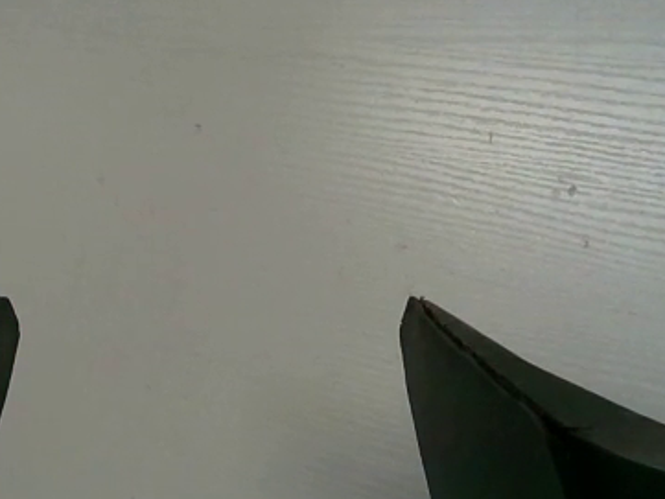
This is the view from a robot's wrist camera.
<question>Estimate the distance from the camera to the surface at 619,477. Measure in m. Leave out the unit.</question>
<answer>0.072</answer>
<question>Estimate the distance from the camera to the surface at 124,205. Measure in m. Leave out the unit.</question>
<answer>0.398</answer>
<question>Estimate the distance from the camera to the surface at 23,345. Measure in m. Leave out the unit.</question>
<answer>0.422</answer>
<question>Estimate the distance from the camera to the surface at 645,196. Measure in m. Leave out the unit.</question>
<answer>0.305</answer>
